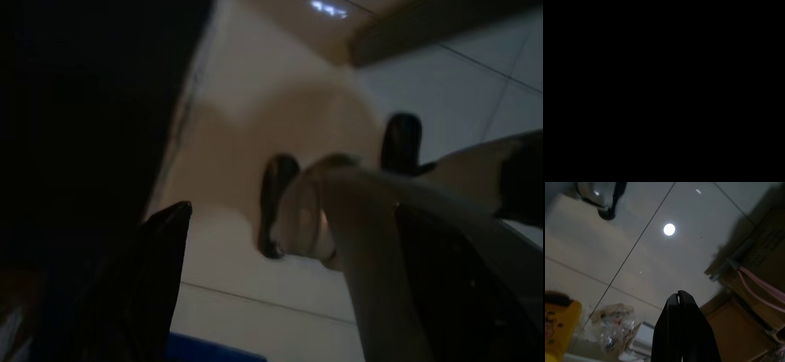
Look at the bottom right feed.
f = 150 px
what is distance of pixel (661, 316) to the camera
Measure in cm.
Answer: Close to 8.0 centimetres.
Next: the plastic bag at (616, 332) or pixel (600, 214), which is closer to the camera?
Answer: Pixel (600, 214) is nearer the lens.
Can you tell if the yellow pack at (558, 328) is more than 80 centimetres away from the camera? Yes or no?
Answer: No
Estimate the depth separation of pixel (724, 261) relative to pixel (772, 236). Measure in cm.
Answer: Pixel (724, 261) sits 15.9 centimetres further back.
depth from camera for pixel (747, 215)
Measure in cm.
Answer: 65.1 centimetres or so.
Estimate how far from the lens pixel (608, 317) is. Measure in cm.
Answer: 73.8 centimetres from the camera.
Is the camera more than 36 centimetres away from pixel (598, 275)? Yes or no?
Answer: Yes
